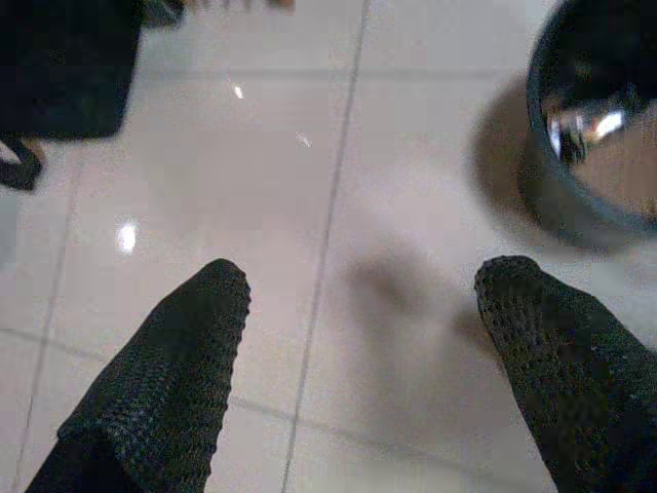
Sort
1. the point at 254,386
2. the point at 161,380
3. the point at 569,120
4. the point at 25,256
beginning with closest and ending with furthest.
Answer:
the point at 161,380
the point at 569,120
the point at 254,386
the point at 25,256

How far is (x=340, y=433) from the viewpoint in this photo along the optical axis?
603 millimetres

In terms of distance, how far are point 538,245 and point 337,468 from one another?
0.421m

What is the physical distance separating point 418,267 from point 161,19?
67.6cm

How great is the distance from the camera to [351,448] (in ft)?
1.952

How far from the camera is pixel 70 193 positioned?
0.829m

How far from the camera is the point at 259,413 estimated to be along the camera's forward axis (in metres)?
0.645

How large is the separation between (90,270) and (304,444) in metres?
0.527

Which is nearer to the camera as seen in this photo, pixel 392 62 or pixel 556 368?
pixel 556 368

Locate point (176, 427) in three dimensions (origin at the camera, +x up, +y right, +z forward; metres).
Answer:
(-0.027, -0.023, 0.061)

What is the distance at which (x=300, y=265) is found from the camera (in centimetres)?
65.0

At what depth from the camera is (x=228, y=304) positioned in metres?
0.088

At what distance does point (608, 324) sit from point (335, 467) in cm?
61.5

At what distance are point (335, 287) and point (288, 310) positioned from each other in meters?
0.083

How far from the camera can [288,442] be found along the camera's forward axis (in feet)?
2.053

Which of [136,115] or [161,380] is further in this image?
[136,115]

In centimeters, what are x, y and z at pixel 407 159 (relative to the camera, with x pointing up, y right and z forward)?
(13.1, 11.0, 61.5)

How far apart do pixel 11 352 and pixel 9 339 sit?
0.092 feet

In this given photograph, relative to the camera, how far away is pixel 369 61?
2.123 ft

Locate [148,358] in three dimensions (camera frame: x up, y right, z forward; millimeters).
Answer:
(-17, -29, 64)

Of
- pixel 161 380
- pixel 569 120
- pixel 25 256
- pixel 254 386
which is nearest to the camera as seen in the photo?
pixel 161 380

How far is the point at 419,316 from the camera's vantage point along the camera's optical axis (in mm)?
587
